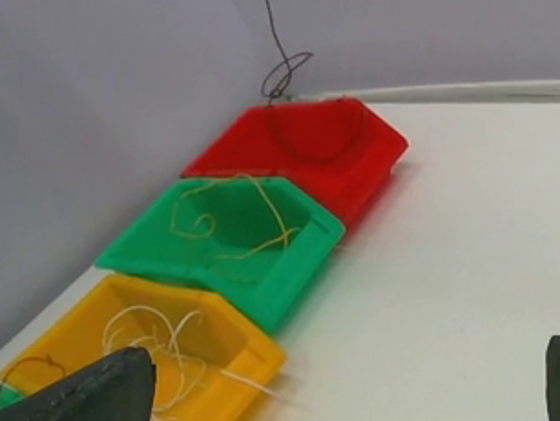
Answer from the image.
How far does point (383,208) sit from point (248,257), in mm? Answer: About 129 mm apart.
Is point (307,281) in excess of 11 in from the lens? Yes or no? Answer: yes
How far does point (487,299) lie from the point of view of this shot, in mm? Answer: Around 495 mm.
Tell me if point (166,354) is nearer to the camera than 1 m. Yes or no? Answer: yes
